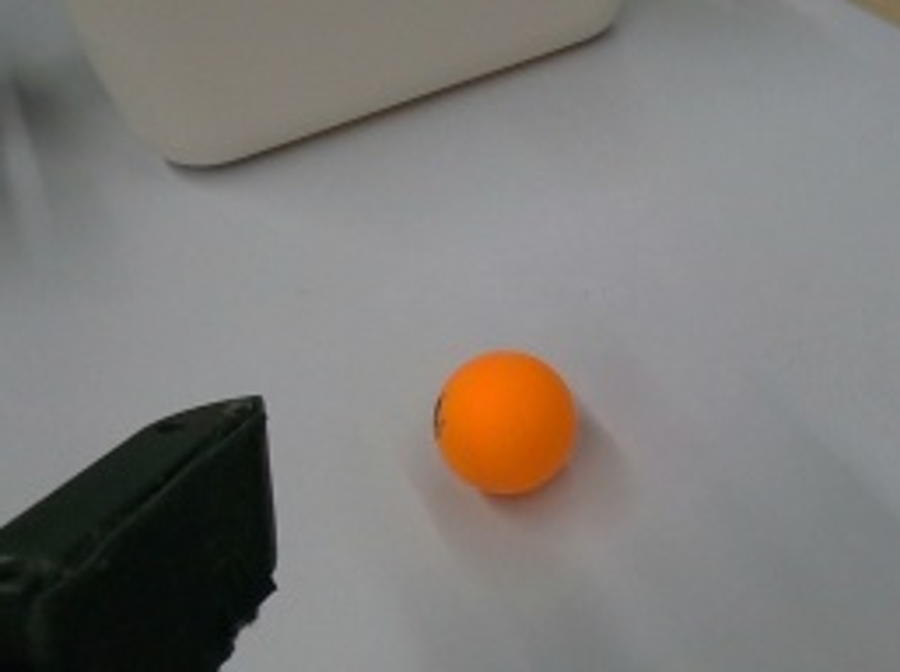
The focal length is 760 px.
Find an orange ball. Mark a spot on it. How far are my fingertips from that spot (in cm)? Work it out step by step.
Where the fingertips would meet: at (625, 422), depth ~ 11.2 cm
Orange ball: at (502, 411), depth ~ 19.7 cm
Forward = object depth - fingertip depth = 19.7 - 11.2 = 8.5 cm
Right of the fingertips ~ -2.5 cm
Down from the fingertips ~ 0.3 cm
Total distance = sqrt(forward**2 + right**2 + down**2) = sqrt(8.5**2 + (-2.5)**2 + 0.3**2) = 8.9 cm
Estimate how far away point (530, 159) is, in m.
0.32
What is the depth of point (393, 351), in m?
0.26
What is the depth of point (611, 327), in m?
0.26
